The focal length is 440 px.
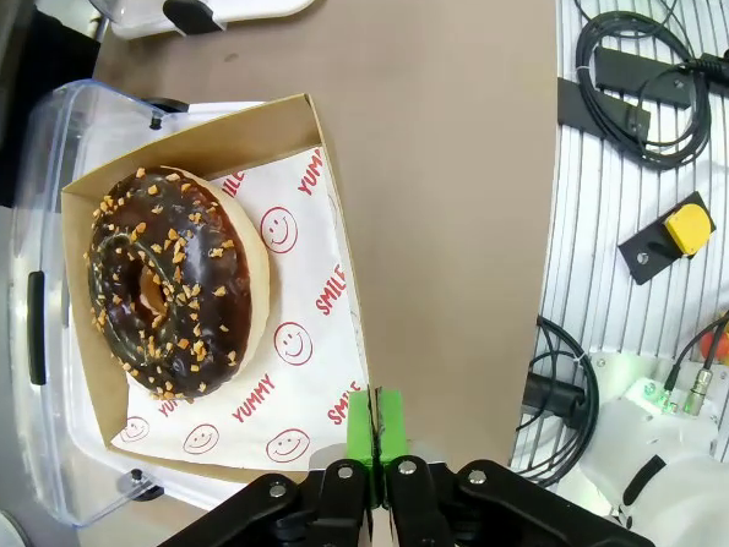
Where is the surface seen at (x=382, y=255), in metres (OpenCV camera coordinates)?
(0.018, -0.018, 0.424)

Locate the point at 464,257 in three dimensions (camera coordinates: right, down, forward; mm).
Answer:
(94, -15, 410)

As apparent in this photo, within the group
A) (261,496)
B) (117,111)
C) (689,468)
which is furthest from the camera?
(117,111)

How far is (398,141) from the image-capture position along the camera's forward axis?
1.376ft

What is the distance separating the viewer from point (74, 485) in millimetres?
394

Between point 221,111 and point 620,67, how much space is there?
51.2 cm

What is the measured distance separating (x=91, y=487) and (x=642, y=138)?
0.817 metres

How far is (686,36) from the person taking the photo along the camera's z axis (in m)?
0.463

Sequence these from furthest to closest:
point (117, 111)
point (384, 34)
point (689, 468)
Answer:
point (384, 34) → point (117, 111) → point (689, 468)

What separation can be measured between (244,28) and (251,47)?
0.031 metres

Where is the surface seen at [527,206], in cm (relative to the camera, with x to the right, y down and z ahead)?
(15.4, -6.4, 39.7)

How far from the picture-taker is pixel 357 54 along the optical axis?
1.396 feet

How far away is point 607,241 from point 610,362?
0.157 meters

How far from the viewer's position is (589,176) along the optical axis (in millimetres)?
520

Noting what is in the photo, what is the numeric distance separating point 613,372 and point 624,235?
179 millimetres

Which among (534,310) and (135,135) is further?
(135,135)

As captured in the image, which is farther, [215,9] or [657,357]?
[657,357]

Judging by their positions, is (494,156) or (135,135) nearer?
(494,156)

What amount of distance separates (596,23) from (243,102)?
1.606ft

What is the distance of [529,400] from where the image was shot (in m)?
0.502

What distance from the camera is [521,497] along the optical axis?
0.086 m

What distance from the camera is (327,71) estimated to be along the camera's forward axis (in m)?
0.432

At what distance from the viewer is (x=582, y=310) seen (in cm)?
52.4
